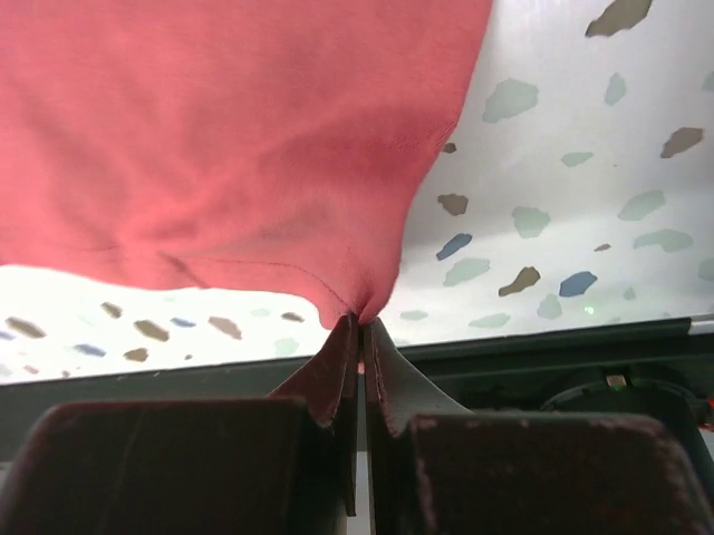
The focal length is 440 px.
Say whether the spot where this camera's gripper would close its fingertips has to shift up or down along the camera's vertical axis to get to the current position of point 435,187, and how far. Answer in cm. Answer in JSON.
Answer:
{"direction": "up", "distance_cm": 4.6}

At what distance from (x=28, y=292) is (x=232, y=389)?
0.111 m

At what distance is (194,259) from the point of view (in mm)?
173

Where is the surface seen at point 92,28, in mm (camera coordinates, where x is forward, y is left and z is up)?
(114, 72, 65)

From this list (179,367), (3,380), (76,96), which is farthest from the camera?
(3,380)

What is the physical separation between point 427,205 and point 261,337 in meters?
0.113

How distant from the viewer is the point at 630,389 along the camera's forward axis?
0.612 ft

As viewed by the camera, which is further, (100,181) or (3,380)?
(3,380)

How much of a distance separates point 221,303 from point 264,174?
0.080 m

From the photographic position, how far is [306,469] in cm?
4.0

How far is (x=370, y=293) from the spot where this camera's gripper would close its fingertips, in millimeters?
15

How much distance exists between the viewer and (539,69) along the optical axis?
113mm

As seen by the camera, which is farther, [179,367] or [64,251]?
[179,367]

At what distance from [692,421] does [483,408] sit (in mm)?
214

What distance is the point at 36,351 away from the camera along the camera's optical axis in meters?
0.246

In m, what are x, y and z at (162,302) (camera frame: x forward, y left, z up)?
(0.201, 0.094, -0.013)

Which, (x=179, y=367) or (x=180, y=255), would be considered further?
(x=179, y=367)

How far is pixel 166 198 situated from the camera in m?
0.153

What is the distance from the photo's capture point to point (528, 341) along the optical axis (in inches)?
7.84

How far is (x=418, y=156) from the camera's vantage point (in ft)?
0.432

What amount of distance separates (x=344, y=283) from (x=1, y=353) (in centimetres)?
22.3

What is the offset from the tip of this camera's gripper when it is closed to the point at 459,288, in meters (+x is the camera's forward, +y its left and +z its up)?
(0.029, -0.039, 0.012)

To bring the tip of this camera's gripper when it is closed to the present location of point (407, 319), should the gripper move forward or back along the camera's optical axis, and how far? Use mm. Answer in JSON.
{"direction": "forward", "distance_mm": 47}

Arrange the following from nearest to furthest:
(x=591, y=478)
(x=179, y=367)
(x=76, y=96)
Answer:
1. (x=591, y=478)
2. (x=76, y=96)
3. (x=179, y=367)

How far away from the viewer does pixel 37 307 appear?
0.697ft

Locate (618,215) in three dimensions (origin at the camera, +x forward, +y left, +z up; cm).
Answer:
(14.6, -8.5, 2.0)
